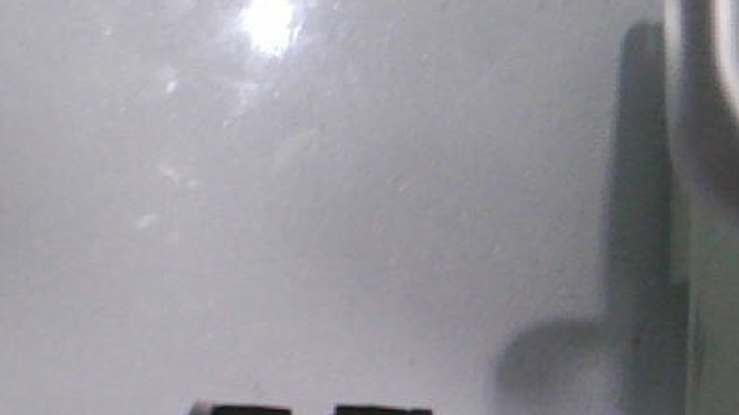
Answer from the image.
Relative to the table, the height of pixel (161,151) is 0.0 cm.
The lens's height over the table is 35.7 cm.
